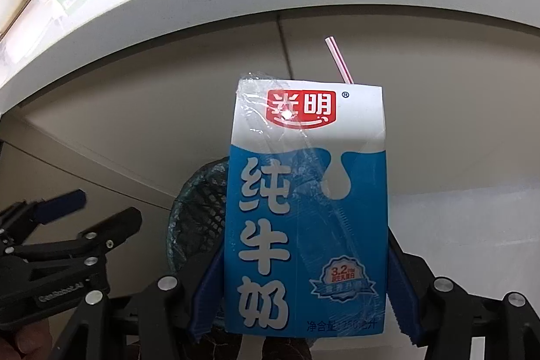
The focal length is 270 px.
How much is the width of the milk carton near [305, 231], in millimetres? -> 61 mm, roughly.
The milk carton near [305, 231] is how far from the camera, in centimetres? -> 9.6 cm, roughly.
